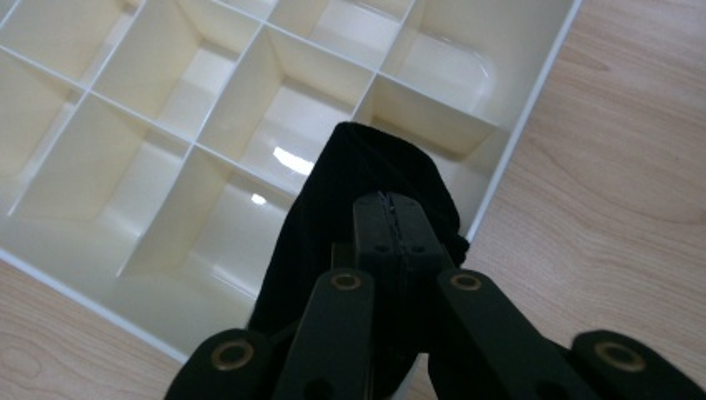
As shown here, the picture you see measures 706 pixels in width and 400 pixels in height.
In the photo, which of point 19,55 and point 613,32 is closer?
point 19,55

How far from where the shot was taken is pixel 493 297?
66 millimetres

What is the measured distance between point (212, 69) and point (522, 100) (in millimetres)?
172

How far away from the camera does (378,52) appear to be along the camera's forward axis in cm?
21.1

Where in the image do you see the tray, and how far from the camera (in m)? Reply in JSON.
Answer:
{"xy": [515, 132], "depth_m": 0.123}

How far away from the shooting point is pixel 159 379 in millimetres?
188

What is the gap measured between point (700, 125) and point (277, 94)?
23.4 centimetres

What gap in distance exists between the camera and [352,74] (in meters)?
0.171

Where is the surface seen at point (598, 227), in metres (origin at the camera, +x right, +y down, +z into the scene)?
(0.130, 0.015, 0.190)

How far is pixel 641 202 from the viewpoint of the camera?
0.625ft

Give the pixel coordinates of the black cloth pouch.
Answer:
(367, 182)

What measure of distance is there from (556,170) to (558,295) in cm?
6.6

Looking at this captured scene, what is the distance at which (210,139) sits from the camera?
0.167 metres

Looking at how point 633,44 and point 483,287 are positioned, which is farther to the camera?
point 633,44

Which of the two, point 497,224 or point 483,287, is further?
point 497,224

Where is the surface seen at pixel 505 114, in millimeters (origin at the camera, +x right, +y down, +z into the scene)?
(67, -38, 158)

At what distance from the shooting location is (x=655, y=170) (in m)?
0.193

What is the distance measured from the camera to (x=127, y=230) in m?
0.201

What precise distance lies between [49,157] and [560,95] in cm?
25.8
